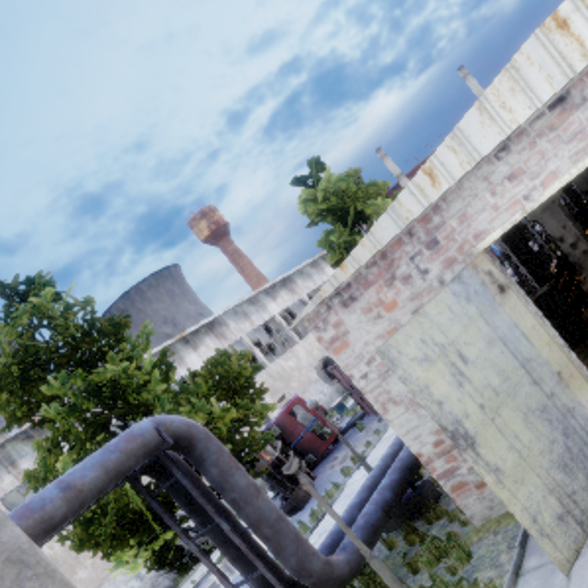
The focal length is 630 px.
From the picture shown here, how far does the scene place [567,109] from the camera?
26.7 feet

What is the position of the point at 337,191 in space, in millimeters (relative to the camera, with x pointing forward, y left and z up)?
(24562, -1881, 3876)

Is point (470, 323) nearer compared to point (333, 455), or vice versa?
point (470, 323)

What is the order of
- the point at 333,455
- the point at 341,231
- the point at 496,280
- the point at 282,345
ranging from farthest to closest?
the point at 282,345
the point at 333,455
the point at 341,231
the point at 496,280

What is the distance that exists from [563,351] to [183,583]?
2538 cm

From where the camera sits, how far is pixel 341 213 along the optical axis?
24388 millimetres

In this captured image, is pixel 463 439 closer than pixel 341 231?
Yes

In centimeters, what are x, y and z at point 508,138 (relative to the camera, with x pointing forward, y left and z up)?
(865, -308, 219)

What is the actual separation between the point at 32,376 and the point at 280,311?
33.3 meters

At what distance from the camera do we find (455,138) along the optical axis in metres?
8.80

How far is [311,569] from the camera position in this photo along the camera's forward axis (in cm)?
1070

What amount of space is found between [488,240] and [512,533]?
4.86 metres

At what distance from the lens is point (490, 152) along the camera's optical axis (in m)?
8.84

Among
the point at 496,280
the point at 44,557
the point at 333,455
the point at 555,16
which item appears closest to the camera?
the point at 44,557

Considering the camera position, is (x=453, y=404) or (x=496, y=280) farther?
(x=496, y=280)

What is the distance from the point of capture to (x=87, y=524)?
37.5ft

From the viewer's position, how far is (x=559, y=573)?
7.81m

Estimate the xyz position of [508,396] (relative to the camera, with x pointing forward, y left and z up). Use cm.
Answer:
(827, -300, -142)

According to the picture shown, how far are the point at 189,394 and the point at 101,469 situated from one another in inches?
154

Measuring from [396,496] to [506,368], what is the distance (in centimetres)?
553

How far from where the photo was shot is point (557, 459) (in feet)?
26.7

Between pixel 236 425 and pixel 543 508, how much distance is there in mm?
7286

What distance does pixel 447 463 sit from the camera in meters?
10.9
